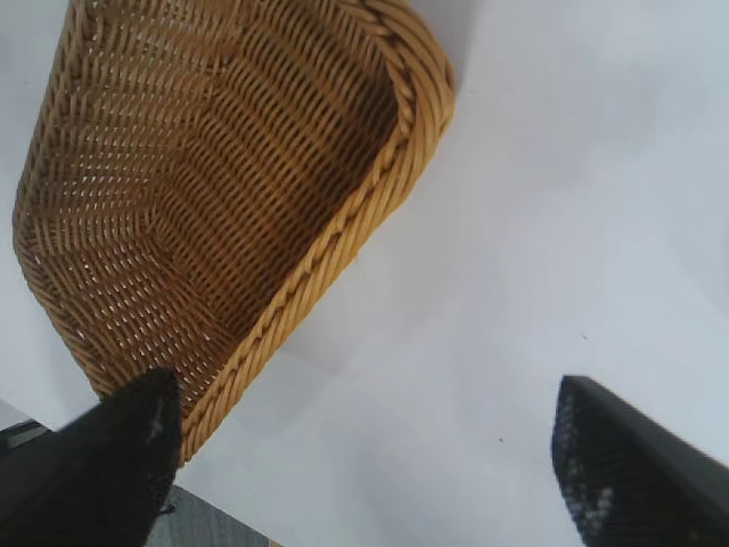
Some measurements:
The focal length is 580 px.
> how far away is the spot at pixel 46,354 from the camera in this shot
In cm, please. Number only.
49.5
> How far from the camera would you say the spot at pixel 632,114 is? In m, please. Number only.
0.228
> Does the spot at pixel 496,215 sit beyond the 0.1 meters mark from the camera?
Yes
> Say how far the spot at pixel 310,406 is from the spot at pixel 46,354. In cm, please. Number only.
27.9
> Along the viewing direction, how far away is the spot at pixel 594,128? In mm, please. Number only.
236
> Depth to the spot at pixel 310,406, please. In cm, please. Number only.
34.6
